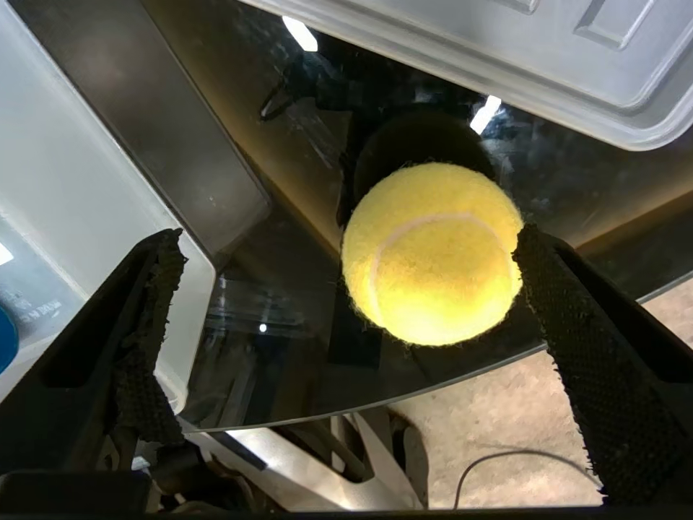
| camera depth of the loose tennis ball seen at (432, 251) | 14.8 centimeters. |
| the surface at (92, 178) distance to camera | 18.3 centimeters. |
| the surface at (304, 68)–the loose tennis ball seen at (432, 251) distance | 8.5 centimeters. |
| the surface at (517, 113) observed depth | 17.8 centimeters. |
| the surface at (476, 105) z distance from camera | 17.7 centimeters. |
| direct distance the surface at (113, 131)–the surface at (517, 113) | 16.4 centimeters. |
| depth reading for the surface at (113, 131) | 19.3 centimeters. |
